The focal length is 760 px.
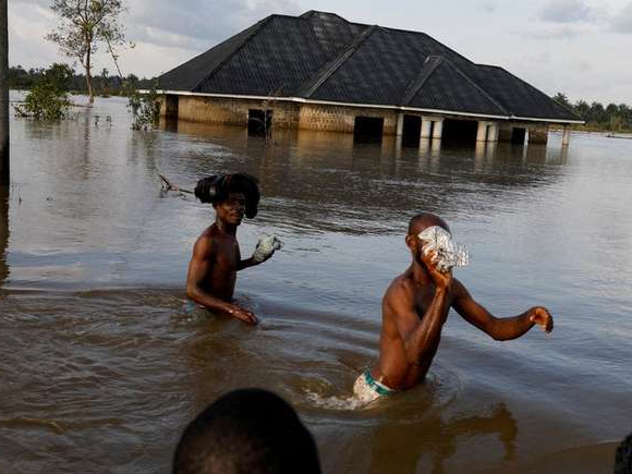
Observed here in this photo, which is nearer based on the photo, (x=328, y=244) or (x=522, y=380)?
(x=522, y=380)

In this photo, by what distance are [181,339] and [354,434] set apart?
5.56 ft

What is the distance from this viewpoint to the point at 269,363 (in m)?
4.48

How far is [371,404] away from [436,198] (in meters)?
9.39

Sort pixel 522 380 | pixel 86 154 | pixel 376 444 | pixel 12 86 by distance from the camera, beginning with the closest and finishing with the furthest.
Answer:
pixel 376 444 → pixel 522 380 → pixel 86 154 → pixel 12 86

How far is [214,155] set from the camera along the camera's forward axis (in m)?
18.4

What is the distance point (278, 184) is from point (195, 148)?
7349 mm

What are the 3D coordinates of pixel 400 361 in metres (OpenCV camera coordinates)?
(0.41, 0.60, 3.66)

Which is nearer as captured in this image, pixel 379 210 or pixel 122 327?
pixel 122 327

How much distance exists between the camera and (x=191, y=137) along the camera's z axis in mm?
24477

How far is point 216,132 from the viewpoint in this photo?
1118 inches

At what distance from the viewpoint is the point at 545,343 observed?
5158mm

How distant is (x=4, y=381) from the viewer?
399cm

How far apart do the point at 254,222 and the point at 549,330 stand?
20.5ft

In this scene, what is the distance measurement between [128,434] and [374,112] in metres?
29.5

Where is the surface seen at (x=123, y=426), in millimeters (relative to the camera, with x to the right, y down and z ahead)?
(-898, 886, 3564)

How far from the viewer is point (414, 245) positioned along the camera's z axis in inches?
135

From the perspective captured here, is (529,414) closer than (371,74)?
Yes

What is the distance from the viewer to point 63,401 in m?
3.80

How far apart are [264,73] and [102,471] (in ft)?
104

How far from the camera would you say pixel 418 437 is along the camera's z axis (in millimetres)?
3510

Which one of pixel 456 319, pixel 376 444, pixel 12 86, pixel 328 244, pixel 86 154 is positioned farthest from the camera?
pixel 12 86

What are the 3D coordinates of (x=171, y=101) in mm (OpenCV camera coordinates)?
(-6973, -6533, 36791)
